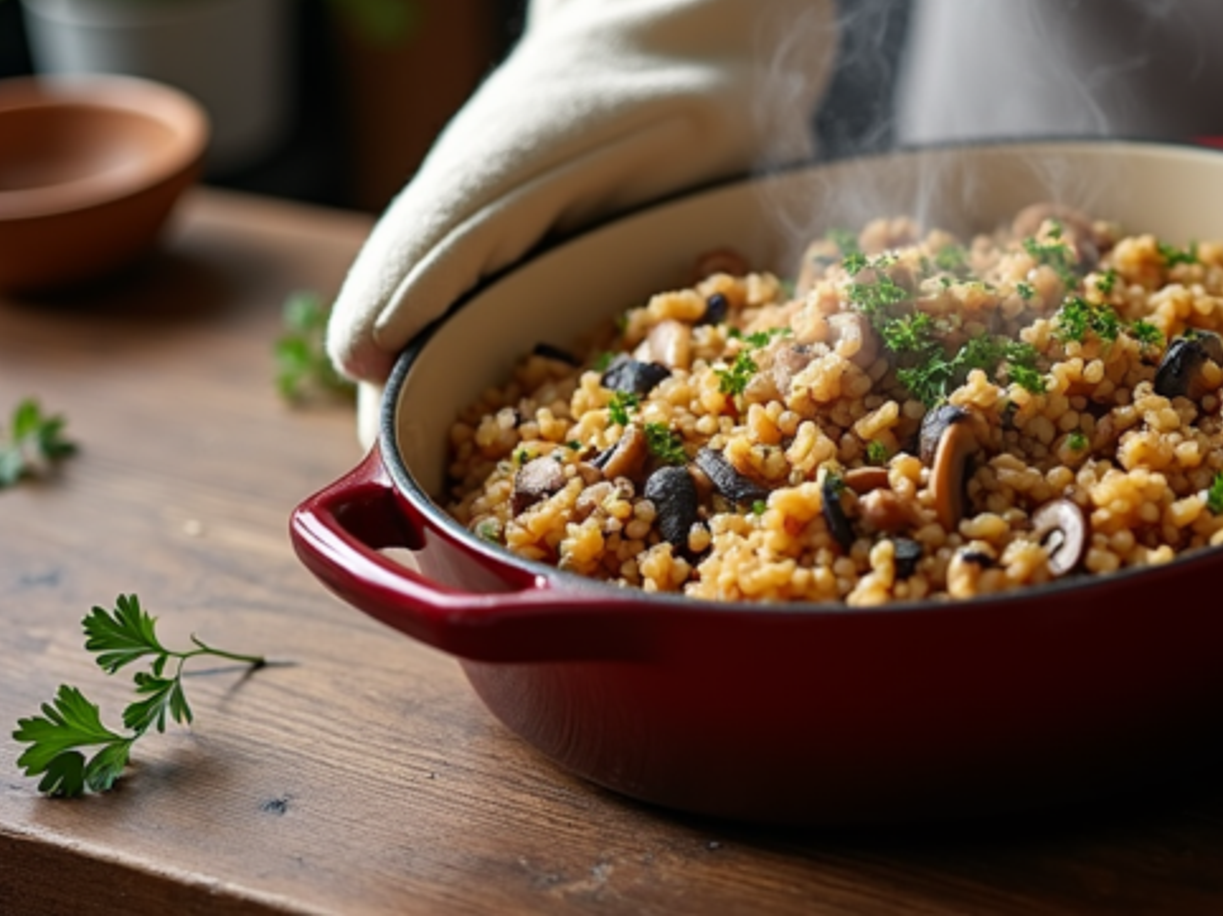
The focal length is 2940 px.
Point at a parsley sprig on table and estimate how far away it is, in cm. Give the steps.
Location: (85, 716)
Edges: (41, 790), (191, 635)
Apparent span = √((191 − 41)² + (790 − 635)²) = 216 px
Real span ≈ 6.0 cm
Distance = focal length × real span / apparent span = 2940 × 6.0 / 216 = 81.7 cm
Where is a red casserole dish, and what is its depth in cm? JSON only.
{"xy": [922, 658], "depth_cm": 73.2}
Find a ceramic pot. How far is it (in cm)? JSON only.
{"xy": [181, 46], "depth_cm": 154.9}
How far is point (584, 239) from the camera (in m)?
0.933
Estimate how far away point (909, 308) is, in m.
0.850
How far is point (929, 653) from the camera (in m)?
0.731
